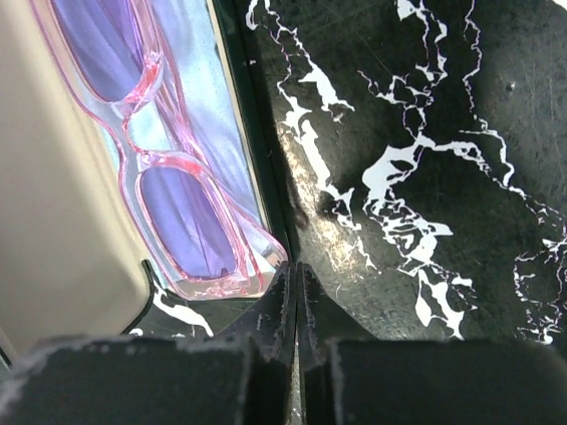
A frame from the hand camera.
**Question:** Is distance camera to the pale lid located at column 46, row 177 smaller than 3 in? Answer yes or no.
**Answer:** no

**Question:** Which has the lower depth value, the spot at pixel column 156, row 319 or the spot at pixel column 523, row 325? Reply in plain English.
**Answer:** The spot at pixel column 523, row 325, I think.

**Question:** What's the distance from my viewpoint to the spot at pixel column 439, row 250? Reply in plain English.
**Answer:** It's about 6.2 in away.

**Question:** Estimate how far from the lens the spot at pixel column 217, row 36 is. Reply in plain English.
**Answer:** The depth is 5.5 in.

